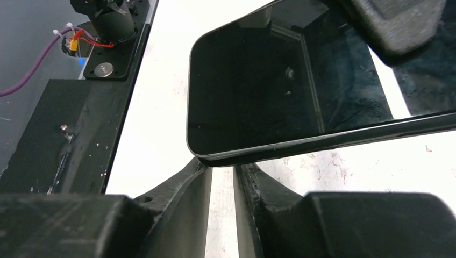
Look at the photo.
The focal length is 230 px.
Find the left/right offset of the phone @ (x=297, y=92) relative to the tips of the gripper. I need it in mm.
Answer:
right 30
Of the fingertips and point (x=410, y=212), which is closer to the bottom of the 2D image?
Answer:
point (x=410, y=212)
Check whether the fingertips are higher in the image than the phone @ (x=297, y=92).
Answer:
no
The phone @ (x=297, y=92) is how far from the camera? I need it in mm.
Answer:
90
